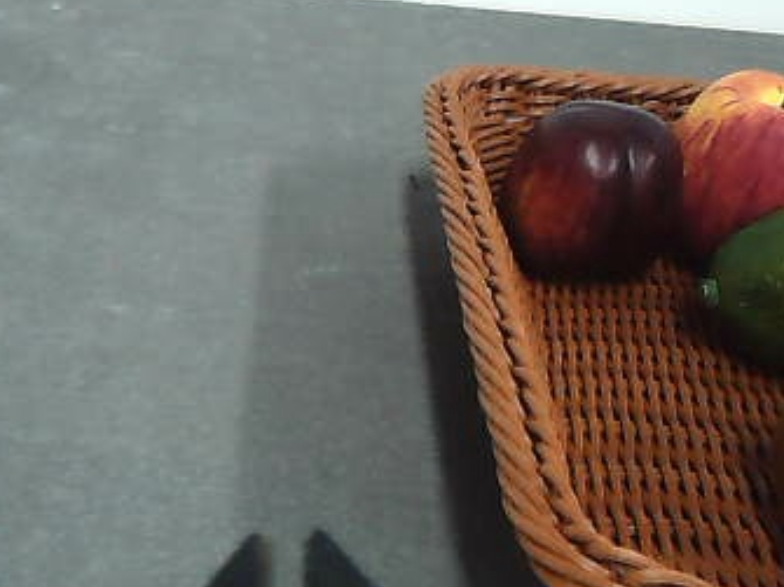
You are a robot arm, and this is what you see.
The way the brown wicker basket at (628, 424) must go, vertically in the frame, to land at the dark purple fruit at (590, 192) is up.
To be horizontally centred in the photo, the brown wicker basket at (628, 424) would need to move left.
